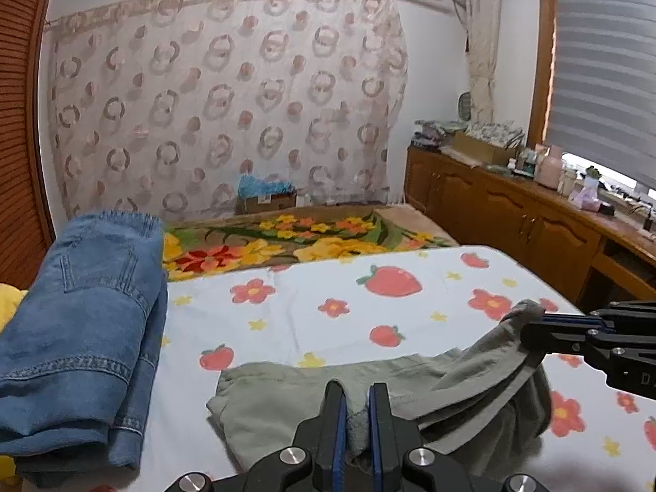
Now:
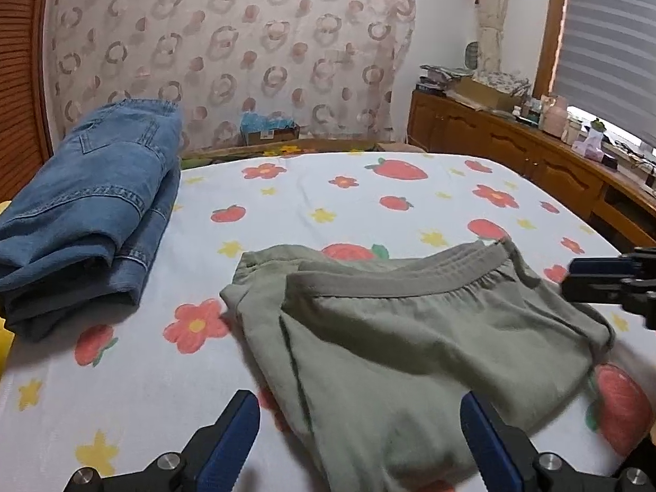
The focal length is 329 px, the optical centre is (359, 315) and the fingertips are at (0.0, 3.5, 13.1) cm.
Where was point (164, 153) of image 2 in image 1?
[144, 296]
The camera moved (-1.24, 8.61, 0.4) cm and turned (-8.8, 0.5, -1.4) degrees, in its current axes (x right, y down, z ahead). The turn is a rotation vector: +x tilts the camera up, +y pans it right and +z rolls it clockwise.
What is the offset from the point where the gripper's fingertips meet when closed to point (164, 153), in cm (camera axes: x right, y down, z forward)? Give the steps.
Same point in image 1: (144, 296)
Lens distortion: too large to triangulate
Estimated depth ≈ 22.9 cm
Right of the camera ≈ -17.4 cm
Down from the camera ≈ -14.5 cm
From the fingertips = (right, down, depth) - fingertips = (-17.4, -14.5, 22.9) - (0.0, 3.5, 13.1) = (-17.4, -18.0, 9.8) cm
Between the fingers? no
